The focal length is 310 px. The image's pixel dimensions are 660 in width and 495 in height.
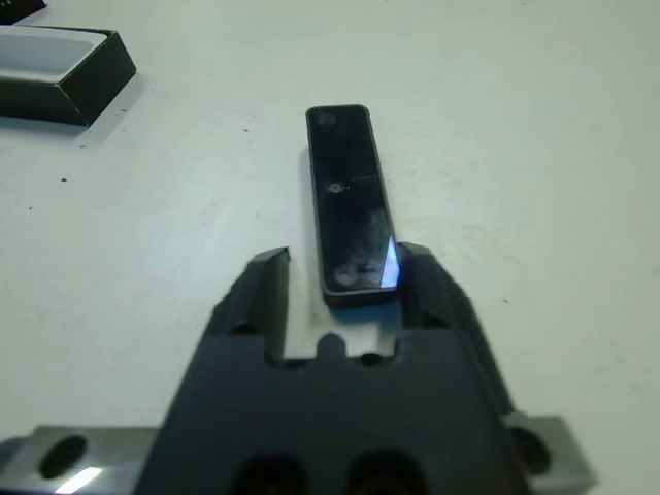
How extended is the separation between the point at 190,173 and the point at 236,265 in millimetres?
53

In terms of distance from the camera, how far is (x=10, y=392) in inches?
3.61

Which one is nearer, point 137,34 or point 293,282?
point 293,282

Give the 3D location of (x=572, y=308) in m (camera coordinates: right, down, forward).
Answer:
(0.084, 0.016, 0.110)

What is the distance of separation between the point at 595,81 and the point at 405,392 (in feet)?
0.737

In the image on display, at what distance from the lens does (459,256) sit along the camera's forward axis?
4.71 inches

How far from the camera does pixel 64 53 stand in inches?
5.90

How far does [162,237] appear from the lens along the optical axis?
0.119 m

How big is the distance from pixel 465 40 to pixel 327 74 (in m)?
0.093

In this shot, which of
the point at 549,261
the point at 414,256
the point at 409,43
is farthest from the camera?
the point at 409,43

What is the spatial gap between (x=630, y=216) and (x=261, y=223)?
0.518 ft

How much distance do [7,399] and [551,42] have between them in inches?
12.50

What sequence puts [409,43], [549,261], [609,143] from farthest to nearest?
1. [409,43]
2. [609,143]
3. [549,261]

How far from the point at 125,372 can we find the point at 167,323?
0.061 ft

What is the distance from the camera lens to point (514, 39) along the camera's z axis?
19.1 cm

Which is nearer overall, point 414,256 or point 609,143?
point 414,256

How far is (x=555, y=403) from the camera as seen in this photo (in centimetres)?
9.6

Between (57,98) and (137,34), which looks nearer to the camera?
(57,98)

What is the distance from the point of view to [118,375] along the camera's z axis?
0.313ft

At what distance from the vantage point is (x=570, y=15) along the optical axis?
0.685 ft

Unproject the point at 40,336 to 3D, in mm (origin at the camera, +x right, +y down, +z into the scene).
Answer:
(-100, 24, 100)

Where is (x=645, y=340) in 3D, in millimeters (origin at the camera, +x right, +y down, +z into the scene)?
(108, 27, 105)

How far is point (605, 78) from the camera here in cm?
17.6
